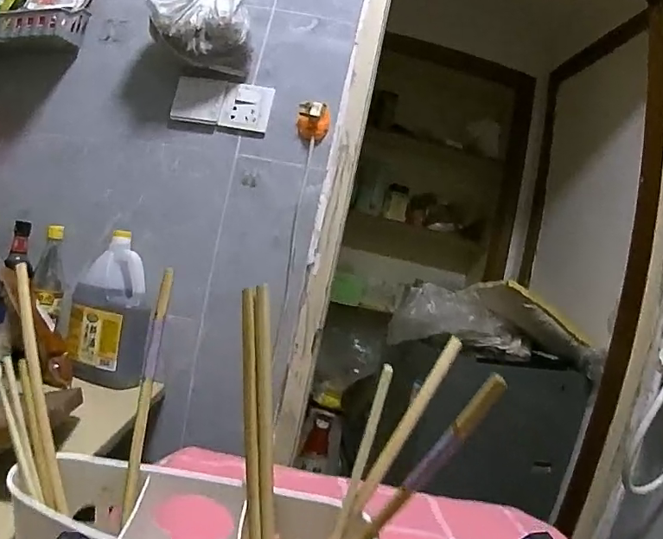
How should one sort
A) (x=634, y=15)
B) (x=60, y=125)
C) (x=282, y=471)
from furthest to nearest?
(x=634, y=15) > (x=60, y=125) > (x=282, y=471)

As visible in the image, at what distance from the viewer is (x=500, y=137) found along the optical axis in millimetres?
2265

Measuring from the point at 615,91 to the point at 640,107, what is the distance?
0.189 metres

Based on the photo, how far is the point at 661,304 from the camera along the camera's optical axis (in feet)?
3.186

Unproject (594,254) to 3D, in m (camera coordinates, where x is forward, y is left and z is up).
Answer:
(1.569, -0.841, 0.084)

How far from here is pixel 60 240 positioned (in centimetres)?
85.3

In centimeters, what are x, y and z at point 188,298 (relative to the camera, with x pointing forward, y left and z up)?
(89.6, 24.7, -4.5)

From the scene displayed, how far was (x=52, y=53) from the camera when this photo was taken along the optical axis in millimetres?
873

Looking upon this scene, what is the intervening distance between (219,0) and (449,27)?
1632 millimetres

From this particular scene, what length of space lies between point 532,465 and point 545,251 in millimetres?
909

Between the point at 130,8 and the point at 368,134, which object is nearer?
the point at 130,8

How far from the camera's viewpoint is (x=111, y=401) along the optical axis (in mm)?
723

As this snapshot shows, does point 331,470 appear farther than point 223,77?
Yes

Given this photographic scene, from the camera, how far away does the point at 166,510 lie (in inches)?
10.26

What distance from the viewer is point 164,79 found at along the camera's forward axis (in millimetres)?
892

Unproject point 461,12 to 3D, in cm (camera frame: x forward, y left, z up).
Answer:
(210.7, -56.7, 115.8)

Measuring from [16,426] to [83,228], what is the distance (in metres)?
0.725

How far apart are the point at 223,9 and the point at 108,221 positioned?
1.376ft

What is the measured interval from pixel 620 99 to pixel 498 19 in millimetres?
750

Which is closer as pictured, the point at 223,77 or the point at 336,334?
the point at 223,77

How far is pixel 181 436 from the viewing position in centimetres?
89.3

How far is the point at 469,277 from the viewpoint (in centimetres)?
228.6

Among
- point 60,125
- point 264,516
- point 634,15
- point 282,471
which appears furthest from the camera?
point 634,15
